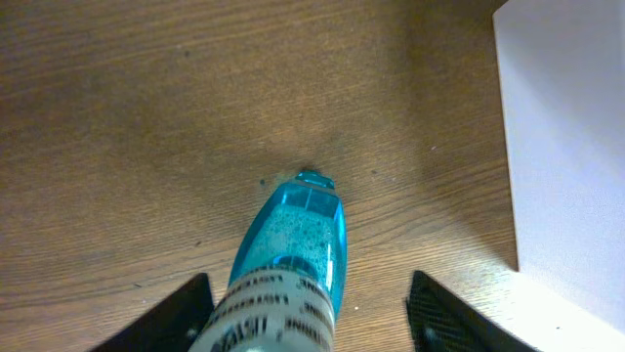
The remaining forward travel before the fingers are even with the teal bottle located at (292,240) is 0.2 inches.
